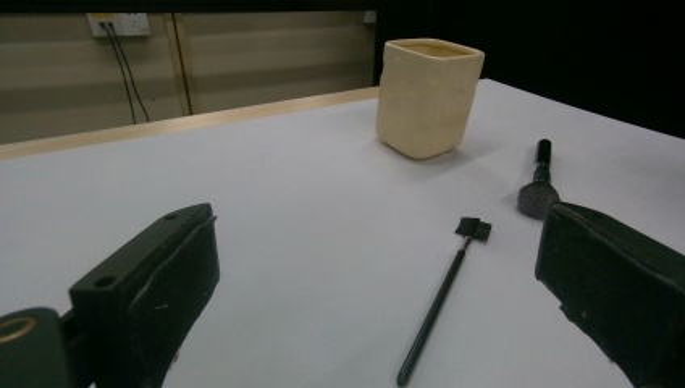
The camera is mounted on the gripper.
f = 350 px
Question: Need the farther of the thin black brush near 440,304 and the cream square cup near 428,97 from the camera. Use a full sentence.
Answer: Of the thin black brush near 440,304 and the cream square cup near 428,97, the one with the larger depth is the cream square cup.

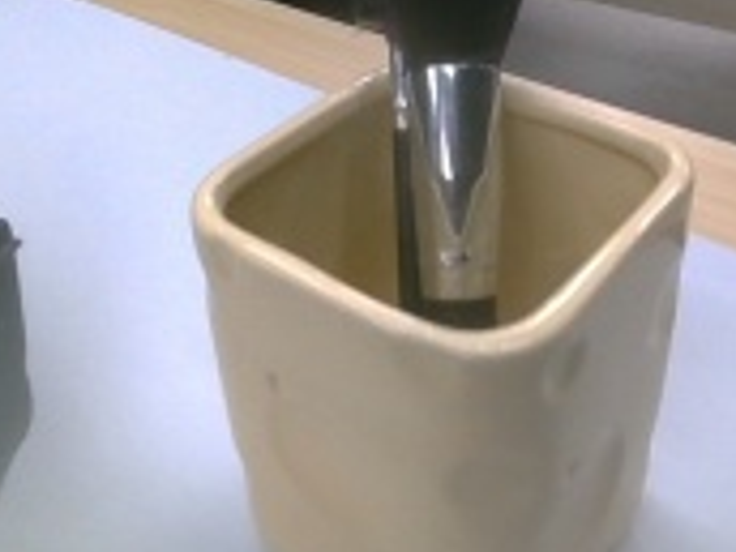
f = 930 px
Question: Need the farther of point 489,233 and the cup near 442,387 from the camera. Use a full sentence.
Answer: Of point 489,233 and the cup near 442,387, the one with the larger depth is point 489,233.

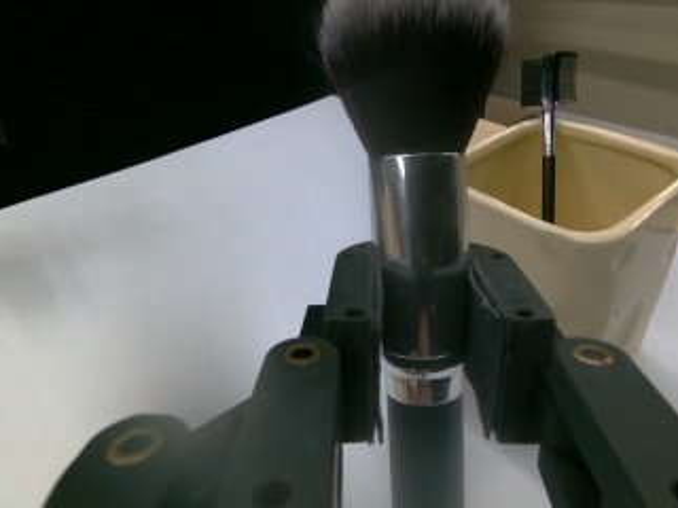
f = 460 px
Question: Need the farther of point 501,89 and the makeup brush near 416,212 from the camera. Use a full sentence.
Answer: Of point 501,89 and the makeup brush near 416,212, the one with the larger depth is point 501,89.

